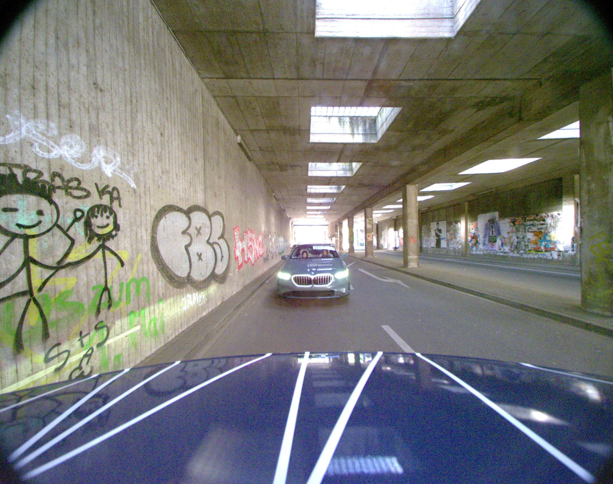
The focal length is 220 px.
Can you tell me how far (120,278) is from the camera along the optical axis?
248cm

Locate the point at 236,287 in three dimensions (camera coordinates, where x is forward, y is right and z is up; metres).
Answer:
(6.57, -2.17, -1.33)

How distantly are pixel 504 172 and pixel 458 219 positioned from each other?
8.61m

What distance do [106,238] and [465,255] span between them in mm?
21730

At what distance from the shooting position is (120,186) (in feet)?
8.26

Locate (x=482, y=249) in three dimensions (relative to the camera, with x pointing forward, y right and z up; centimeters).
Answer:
(1624, 1321, -42)

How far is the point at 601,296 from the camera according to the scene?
359 cm

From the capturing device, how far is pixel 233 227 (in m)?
6.45

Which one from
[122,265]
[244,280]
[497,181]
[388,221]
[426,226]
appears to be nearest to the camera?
[122,265]

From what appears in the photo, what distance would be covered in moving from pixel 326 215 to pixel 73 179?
25291mm

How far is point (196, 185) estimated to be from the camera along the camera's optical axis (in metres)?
4.32

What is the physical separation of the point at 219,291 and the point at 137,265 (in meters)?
2.67

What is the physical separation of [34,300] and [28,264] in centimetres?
29

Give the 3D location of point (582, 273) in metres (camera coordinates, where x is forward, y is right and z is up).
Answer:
(3.83, 4.89, -0.51)

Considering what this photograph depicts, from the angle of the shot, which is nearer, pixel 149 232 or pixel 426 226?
pixel 149 232

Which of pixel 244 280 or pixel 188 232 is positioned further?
pixel 244 280

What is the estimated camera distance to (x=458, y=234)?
18924 mm

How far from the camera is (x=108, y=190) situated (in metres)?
2.35

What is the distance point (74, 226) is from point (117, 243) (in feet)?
1.53

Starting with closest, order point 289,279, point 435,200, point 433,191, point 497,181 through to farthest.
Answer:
point 289,279 < point 497,181 < point 433,191 < point 435,200

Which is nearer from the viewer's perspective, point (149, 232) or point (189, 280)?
point (149, 232)

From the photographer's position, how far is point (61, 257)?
1.89 meters

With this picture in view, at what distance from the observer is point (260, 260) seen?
10.3 metres
